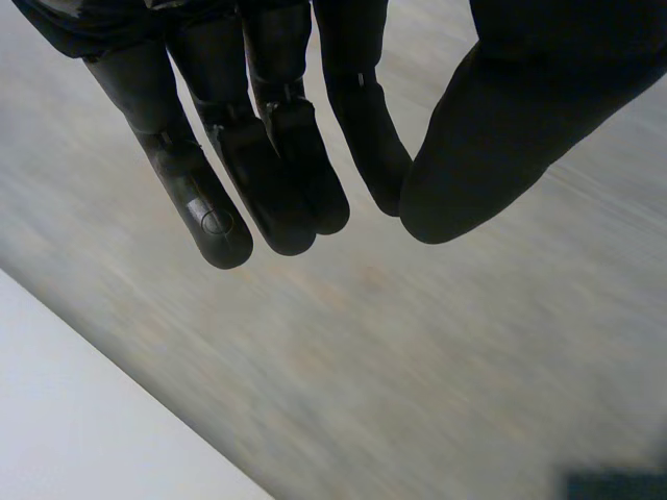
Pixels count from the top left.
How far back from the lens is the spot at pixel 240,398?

22.4 inches

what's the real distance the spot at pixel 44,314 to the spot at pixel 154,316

6.7 inches

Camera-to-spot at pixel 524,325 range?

20.6 inches

